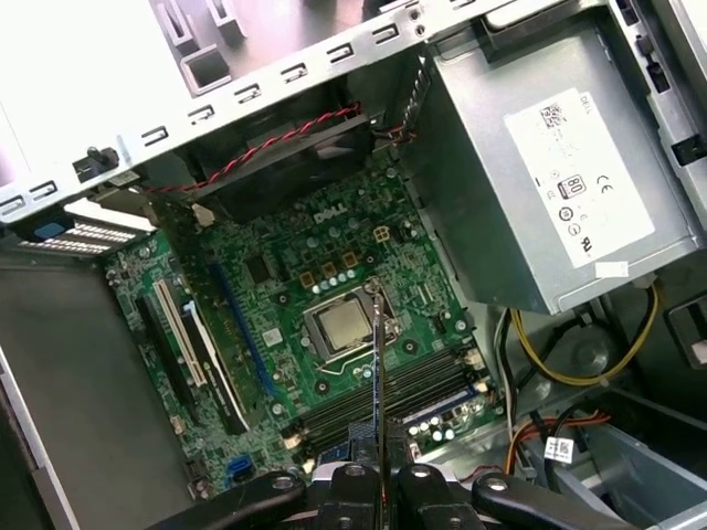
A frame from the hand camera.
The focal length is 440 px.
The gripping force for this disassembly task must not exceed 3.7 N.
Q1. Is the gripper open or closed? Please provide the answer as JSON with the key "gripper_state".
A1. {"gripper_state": "closed"}

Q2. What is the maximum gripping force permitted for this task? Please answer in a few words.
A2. No more than 3.7 N

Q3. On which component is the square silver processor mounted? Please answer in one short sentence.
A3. The processor is mounted on the green motherboard.

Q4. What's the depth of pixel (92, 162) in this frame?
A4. 187 millimeters

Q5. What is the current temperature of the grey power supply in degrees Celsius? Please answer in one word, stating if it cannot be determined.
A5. Indeterminable

